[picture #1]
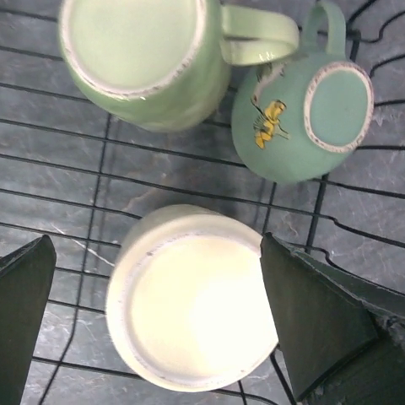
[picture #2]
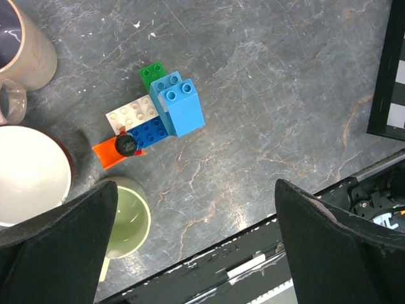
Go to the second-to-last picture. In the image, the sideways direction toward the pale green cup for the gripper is right.
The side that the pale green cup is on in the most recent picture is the left.
